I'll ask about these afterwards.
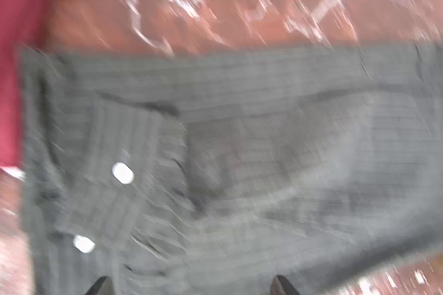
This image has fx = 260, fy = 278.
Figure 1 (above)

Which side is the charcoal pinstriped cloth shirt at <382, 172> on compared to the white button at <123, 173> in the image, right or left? right
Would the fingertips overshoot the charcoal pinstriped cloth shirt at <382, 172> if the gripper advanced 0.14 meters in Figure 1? No.
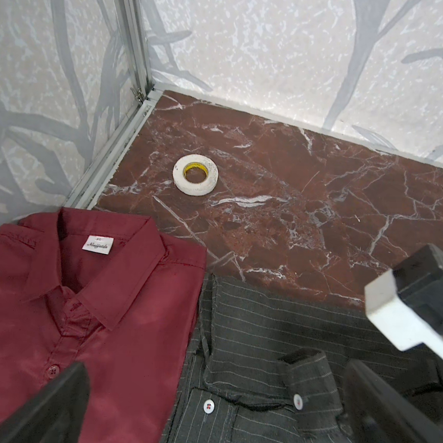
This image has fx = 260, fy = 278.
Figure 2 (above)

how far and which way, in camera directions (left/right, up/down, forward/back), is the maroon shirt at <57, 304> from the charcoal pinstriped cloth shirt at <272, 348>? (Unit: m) left 0.255, then up 0.052, then back 0.010
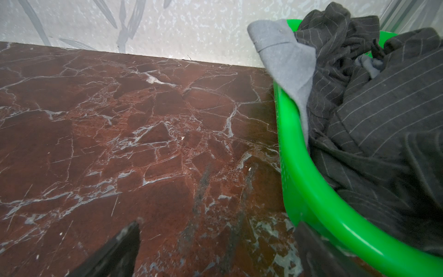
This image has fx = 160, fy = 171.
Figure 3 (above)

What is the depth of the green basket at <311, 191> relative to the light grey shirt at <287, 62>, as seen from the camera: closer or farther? closer
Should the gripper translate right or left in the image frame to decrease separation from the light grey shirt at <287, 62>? right
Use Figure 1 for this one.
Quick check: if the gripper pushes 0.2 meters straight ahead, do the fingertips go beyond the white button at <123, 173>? Yes.
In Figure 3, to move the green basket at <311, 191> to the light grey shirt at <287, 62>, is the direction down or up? up
